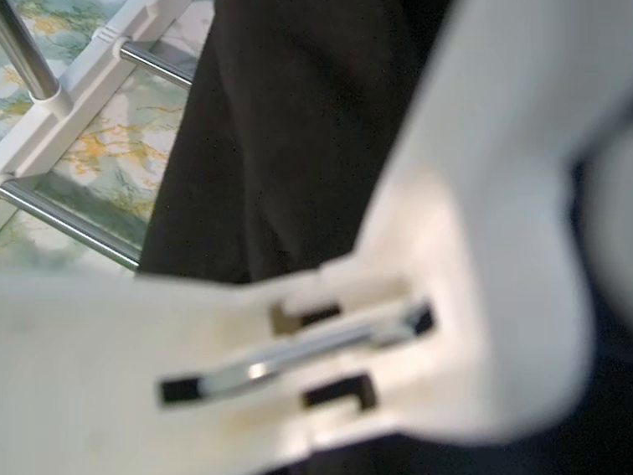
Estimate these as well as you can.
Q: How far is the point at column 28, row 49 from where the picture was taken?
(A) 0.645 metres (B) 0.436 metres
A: B
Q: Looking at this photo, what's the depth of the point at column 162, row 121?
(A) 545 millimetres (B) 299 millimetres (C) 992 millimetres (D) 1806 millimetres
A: A
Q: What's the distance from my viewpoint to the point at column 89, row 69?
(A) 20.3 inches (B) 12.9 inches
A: A
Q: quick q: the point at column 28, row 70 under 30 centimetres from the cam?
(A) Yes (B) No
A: B
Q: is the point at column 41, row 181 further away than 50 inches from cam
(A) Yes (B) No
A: B
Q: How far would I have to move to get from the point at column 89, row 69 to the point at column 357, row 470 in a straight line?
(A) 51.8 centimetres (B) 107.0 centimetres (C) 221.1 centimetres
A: A
